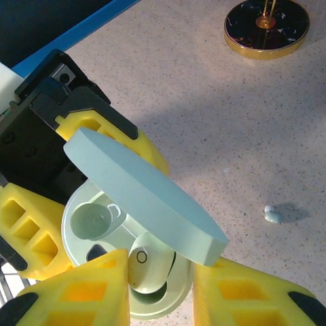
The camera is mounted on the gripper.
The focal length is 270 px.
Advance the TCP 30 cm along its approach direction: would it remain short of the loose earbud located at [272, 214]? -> no
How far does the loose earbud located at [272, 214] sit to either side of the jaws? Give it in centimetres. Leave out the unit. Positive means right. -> 15.8
